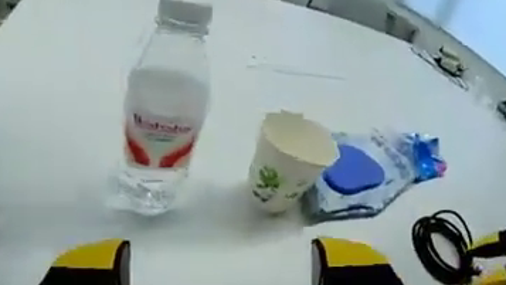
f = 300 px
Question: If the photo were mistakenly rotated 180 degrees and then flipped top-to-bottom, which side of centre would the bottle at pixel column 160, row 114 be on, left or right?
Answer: Right.

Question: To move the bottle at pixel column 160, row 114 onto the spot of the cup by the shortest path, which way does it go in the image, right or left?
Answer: Right.

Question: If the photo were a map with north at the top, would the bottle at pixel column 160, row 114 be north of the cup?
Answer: Yes.

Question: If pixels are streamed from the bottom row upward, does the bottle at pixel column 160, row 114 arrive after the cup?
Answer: Yes.

